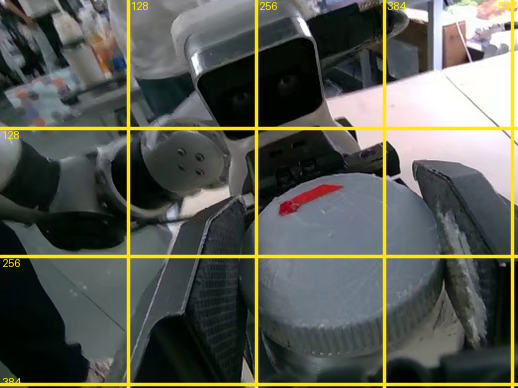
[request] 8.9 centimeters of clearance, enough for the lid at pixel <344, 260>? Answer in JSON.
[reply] {"estimate": true}
